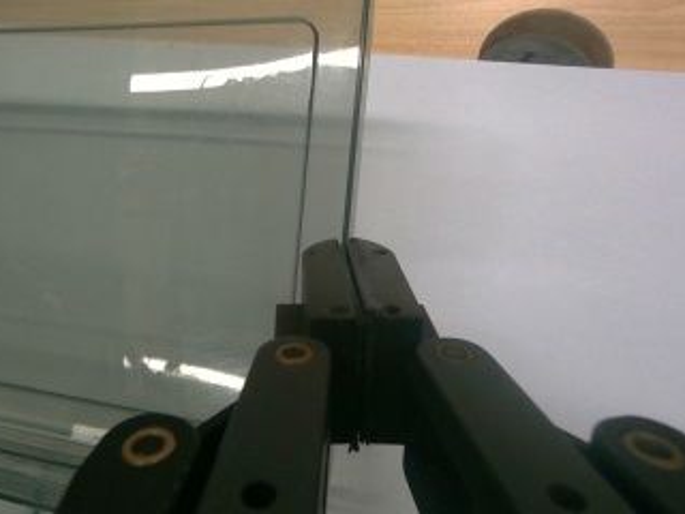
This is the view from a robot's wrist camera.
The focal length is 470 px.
Which object has the greater depth, the spot at pixel (472, 48) or the spot at pixel (609, 138)?
spot at pixel (472, 48)
Is the spot at pixel (180, 116) nearer than 130 mm to the camera or not? Yes or no?
no
Could you estimate how far the spot at pixel (397, 193) is from the camera (mm)? A rough figure will do.
166
Estimate the camera's range to the spot at pixel (645, 106). (in mm) A rough figure will do.
164
How far from the camera would you say the spot at pixel (264, 232) is (mm)? A rough figure will do.
167
